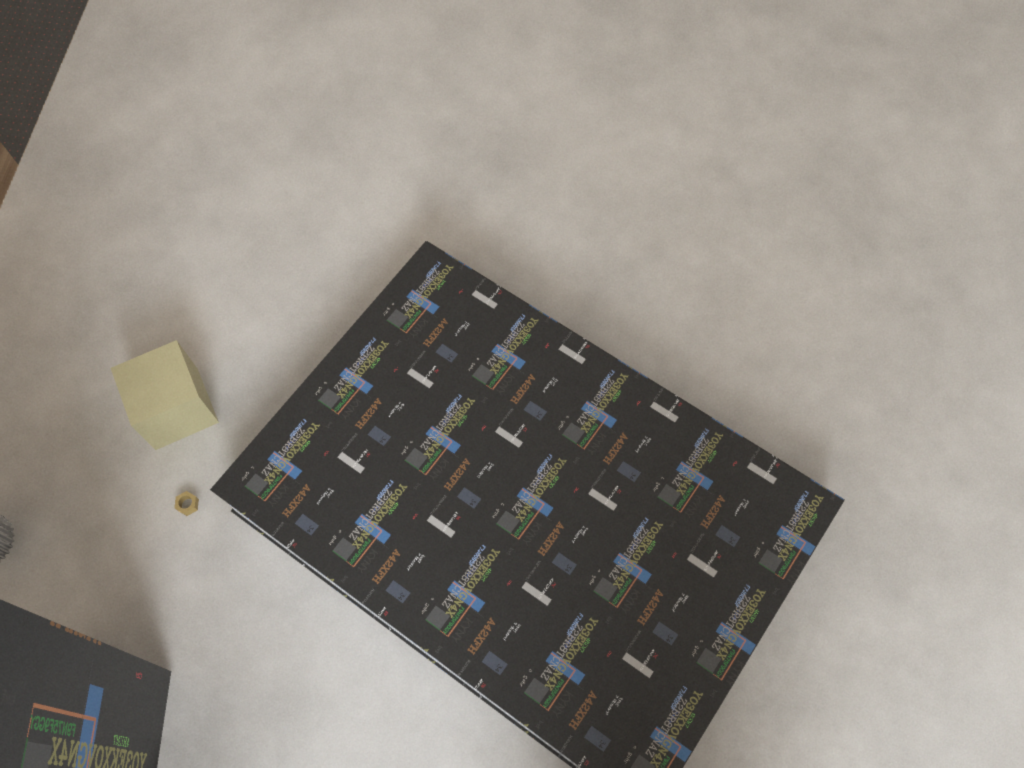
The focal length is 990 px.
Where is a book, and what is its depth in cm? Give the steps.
Pixel: (532, 516)
Edge pixels: (303, 382), (748, 658)
Span in the image = sqrt((748 - 303)^2 + (658 - 382)^2) = 524 px
True span: about 23.1 cm
Distance from the camera = focal length * true span / span in the image = 990 * 23.1 / 524 = 43.6 cm
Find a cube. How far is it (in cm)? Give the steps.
Pixel: (164, 395)
Edge pixels: (145, 353), (181, 438)
Span in the image = sqrt((181 - 145)^2 + (438 - 353)^2) = 92 px
True span: about 4.5 cm
Distance from the camera = focal length * true span / span in the image = 990 * 4.5 / 92 = 48.4 cm
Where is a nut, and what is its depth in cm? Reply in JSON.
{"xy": [184, 497], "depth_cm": 47.3}
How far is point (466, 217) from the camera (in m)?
0.538
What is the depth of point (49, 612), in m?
0.456
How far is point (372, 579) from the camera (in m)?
0.425
